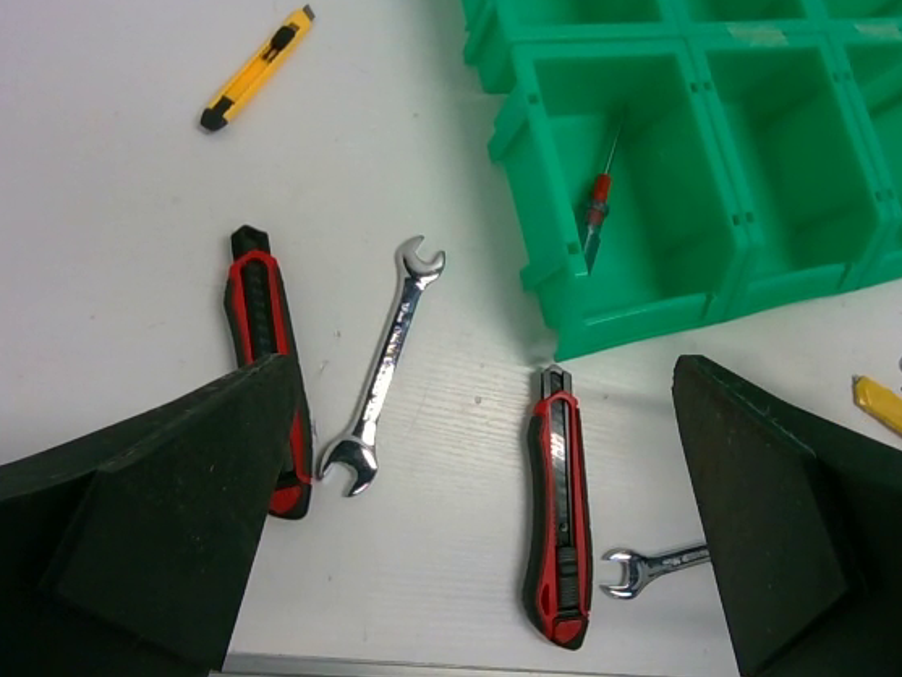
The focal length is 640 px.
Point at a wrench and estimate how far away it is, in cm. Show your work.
Position in the image: (353, 451)
Opposite edges: (348, 467), (423, 261)
Size in the image = sqrt((423 - 348)^2 + (467 - 261)^2) = 219 px
Physical size: about 12.7 cm
Distance from the camera = focal length * physical size / size in the image = 640 * 12.7 / 219 = 37.1 cm
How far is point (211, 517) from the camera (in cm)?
10.8
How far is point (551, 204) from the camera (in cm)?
34.7
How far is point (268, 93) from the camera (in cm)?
38.4
